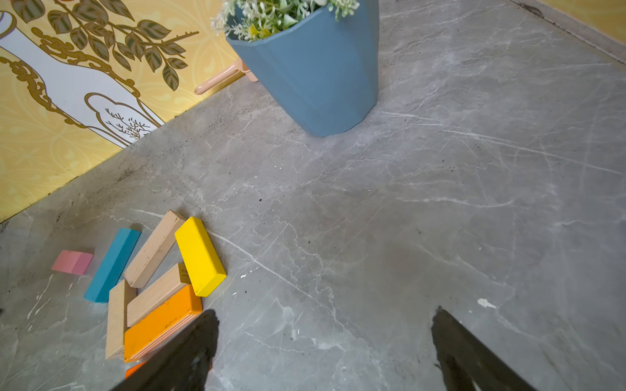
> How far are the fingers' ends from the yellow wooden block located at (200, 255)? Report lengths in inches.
7.9
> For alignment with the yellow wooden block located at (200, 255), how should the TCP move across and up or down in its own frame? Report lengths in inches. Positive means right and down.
-5.3, 3.0
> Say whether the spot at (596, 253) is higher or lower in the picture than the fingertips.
higher
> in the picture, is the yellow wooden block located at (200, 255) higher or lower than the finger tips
higher
